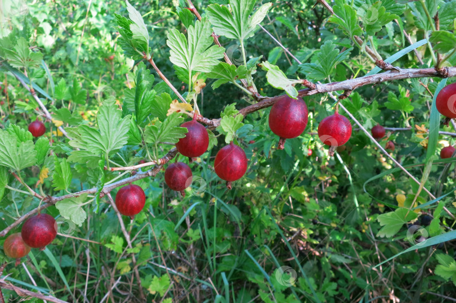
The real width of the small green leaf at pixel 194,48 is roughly 2.2cm.
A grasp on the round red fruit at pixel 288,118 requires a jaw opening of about 1.5cm.
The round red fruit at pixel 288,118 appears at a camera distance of 16.2cm.
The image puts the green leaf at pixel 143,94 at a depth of 17.4cm.
